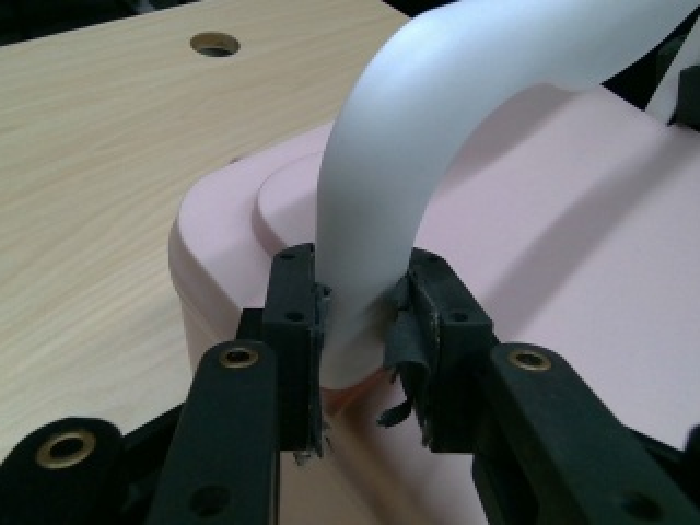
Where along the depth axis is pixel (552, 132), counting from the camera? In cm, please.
19.8 cm.
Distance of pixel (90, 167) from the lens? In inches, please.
Somewhere near 13.1 in.
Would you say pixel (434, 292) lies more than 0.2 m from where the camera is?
Nope
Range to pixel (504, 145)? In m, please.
That's 0.189 m.
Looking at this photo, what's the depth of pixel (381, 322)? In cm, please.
9.2 cm, roughly.
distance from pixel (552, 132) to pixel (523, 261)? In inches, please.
They're about 3.1 in apart.
